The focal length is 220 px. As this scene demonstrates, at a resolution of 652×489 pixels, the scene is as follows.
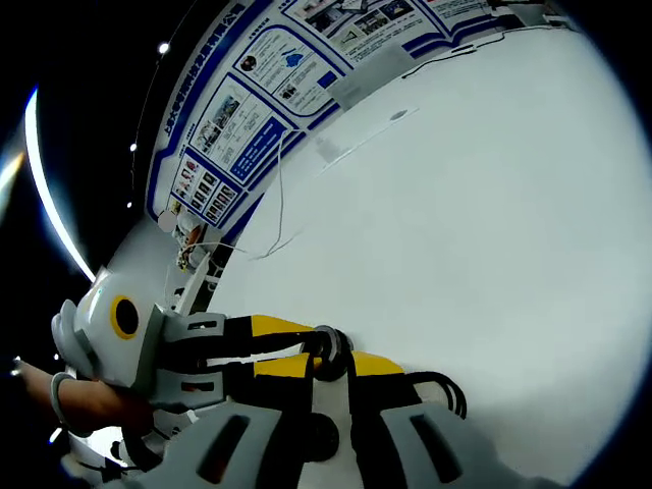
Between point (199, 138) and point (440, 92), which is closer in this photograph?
point (440, 92)

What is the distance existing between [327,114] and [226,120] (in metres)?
1.187

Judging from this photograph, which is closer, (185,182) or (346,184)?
(346,184)

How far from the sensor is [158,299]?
3.241 metres

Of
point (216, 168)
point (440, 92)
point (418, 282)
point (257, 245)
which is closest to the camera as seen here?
point (418, 282)

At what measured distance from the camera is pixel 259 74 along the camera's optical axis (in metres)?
1.518

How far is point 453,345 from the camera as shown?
0.100m

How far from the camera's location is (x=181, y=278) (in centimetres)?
369.1

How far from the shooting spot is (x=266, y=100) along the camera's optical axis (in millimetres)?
1751

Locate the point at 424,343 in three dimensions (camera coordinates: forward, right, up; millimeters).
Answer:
(114, 58, -56)

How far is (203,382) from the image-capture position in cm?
10.6

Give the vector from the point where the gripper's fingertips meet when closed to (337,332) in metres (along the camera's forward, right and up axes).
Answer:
(0.031, 0.002, 0.000)

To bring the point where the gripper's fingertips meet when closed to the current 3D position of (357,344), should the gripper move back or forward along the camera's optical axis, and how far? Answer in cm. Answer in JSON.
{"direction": "forward", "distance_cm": 2.6}

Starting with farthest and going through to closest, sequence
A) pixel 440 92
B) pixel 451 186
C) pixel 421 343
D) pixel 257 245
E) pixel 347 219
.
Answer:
pixel 257 245 > pixel 440 92 > pixel 347 219 > pixel 451 186 > pixel 421 343

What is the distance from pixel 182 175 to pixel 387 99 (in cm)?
335.8

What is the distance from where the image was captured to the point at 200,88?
5.235 feet

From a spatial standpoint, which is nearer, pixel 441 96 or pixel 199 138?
pixel 441 96

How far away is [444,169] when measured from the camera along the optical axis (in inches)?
7.28

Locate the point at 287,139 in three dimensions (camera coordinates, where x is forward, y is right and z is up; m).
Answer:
(2.114, -0.466, 1.250)

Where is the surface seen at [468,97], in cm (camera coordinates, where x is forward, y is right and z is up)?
(22.0, 21.8, 24.5)

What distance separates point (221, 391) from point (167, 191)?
13.717 ft

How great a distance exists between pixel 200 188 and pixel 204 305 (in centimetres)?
188.1

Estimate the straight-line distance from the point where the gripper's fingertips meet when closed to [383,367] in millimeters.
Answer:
45

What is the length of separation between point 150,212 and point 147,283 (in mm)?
1562

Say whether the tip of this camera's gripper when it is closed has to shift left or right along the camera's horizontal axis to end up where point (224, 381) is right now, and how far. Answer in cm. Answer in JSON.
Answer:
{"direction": "left", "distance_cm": 7.2}

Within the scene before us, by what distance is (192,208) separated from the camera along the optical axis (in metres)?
3.180

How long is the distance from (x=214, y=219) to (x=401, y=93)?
361.0cm
